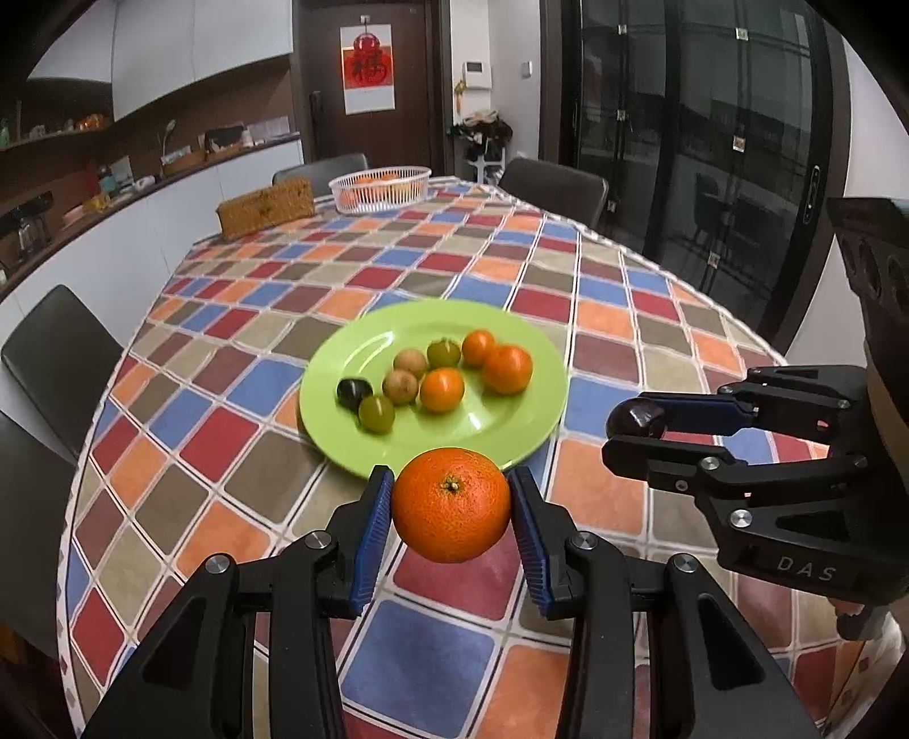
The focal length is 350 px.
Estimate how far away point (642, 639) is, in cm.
14.0
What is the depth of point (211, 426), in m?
0.268
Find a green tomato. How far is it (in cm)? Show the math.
Position in the image: (376, 411)
Edge pixels: (376, 394), (376, 433)
Span in pixels = 433 - 394 = 39 px
True span ≈ 2.8 cm
Depth = focal length * true span / span in pixels = 350 * 2.8 / 39 = 25.1 cm
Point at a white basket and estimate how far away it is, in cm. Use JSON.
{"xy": [358, 193], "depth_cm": 72.6}
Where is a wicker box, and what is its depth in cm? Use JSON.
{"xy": [288, 201], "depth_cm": 71.9}
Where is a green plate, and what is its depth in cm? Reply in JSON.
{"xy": [506, 430], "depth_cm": 24.5}
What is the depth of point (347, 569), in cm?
7.1
